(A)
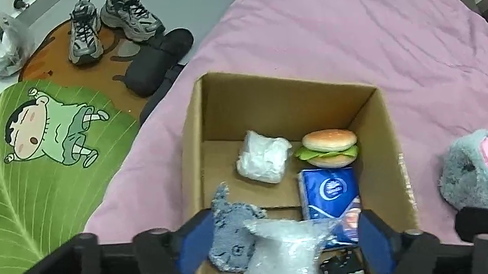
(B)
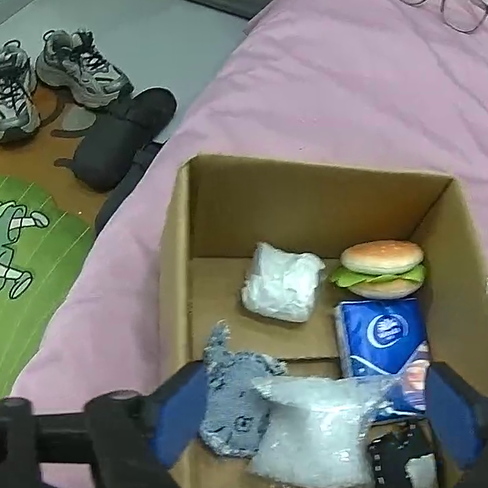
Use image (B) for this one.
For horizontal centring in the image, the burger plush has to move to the left.
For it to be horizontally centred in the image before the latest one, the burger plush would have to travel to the left.
